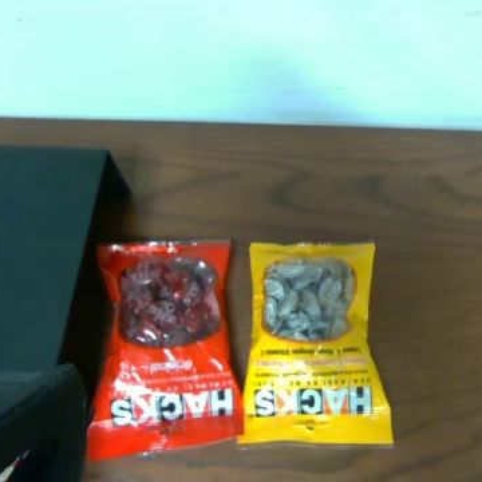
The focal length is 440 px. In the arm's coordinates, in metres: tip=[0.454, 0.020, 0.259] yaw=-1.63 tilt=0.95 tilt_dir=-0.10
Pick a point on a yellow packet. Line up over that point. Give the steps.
Yellow packet: at (315, 402)
Going straight down, the gripper lands at: (267, 460)
Error right in the picture ≈ 0.035 m
Error up in the picture ≈ 0.039 m
Picture right, in the arm's axes = (cos(yaw), sin(yaw)) = (cos(-1.63), sin(-1.63)) = (-0.059, -0.998)
Picture up, in the arm's axes = (-sin(yaw), cos(yaw)) = (0.998, -0.059)
Move = error right × picture right + error up × picture up = 0.035 × (-0.059, -0.998) + 0.039 × (0.998, -0.059) = (0.037, -0.037) m
Goal = tip + move = (0.454, 0.020) + (0.037, -0.037) = (0.491, -0.017) m
Length of the move = √(0.037² + (-0.037)²) = 0.052 m
Lined up before moving (within 0.02 m)? 0.052 ≥ 0.02, so no
